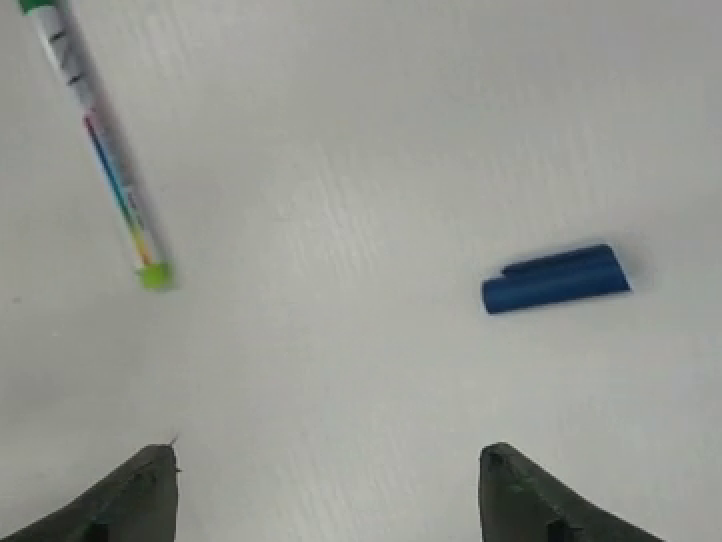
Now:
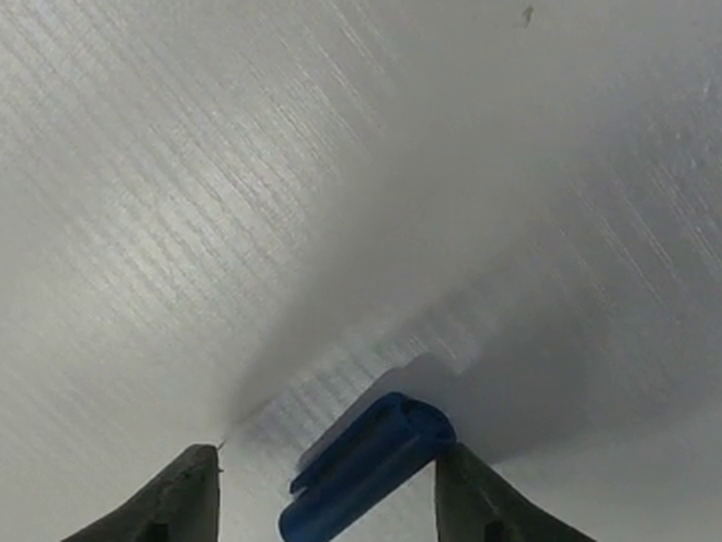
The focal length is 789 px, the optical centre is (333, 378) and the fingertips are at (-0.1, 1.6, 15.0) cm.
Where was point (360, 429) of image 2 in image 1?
[573, 256]
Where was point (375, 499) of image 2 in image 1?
[564, 297]
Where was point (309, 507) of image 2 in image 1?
[512, 282]
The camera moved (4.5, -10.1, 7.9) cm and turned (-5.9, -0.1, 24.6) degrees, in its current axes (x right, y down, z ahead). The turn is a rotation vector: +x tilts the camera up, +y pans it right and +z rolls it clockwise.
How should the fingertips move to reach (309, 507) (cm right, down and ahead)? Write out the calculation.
Same point in image 1: (512, 282)
Lens distortion: small
Without the rotation = (512, 282) rotated by (5.9, 0.1, -24.6) degrees = (443, 132)
Parallax in y = 132 − 507 = -375 px
Pixels from centre = 132 − 378 = -246 px
Depth = (focal length × move down − pixels from centre × move ahead) ÷ parallax = (789 × (-10.1) − (-246) × 7.9) ÷ (-375) = (-7968.9 − (-1943.4)) ÷ (-375) = -6025.5 ÷ (-375) = 16.1 cm
Right of the camera = (x − centre x) × depth ÷ focal length = (309 − 333) × 16.1 ÷ 789 = -0.5 cm
Down from the camera = (y − centre y) × depth ÷ focal length = (507 − 378) × 16.1 ÷ 789 = 2.6 cm
From the fingertips = (right, down, depth) − fingertips = (-0.5, 2.6, 16.1) − (-0.1, 1.6, 15.0) = (-0.4, 1.0, 1.1) cm
Between the fingers? maybe
